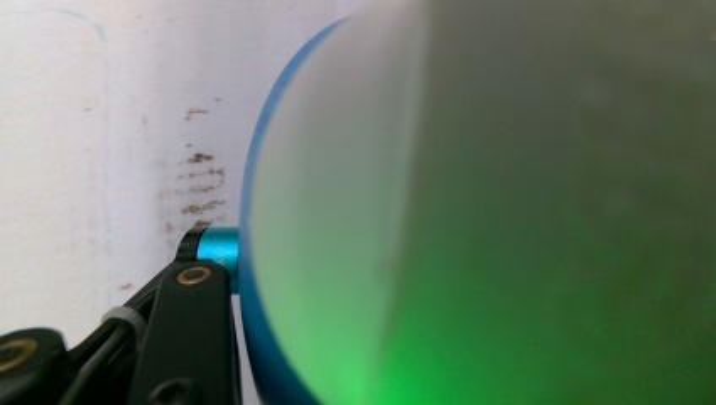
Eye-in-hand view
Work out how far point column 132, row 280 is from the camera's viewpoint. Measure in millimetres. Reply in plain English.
The camera's distance to point column 132, row 280 comes out to 232 millimeters.
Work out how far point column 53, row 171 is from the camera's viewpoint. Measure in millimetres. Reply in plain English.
The camera's distance to point column 53, row 171 comes out to 241 millimeters.
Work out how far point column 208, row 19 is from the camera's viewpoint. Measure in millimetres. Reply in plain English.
The camera's distance to point column 208, row 19 comes out to 266 millimeters.
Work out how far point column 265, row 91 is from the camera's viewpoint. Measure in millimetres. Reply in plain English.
The camera's distance to point column 265, row 91 comes out to 259 millimeters.
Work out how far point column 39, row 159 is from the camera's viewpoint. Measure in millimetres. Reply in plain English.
The camera's distance to point column 39, row 159 comes out to 242 millimeters.
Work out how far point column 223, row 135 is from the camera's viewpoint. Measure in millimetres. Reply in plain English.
The camera's distance to point column 223, row 135 comes out to 252 millimeters.
